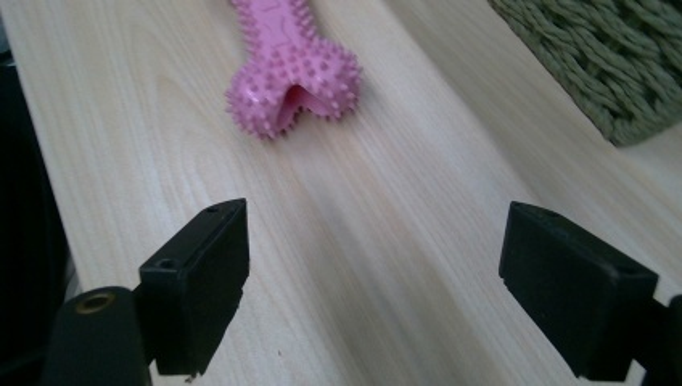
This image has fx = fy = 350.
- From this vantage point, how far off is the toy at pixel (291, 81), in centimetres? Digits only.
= 14.2
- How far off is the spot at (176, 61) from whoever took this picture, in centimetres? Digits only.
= 18.4
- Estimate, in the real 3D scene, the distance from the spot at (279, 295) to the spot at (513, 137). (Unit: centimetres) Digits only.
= 12.1
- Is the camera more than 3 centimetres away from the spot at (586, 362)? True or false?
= True.
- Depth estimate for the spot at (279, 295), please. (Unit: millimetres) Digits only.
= 144
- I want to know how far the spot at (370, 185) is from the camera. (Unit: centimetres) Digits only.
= 15.3
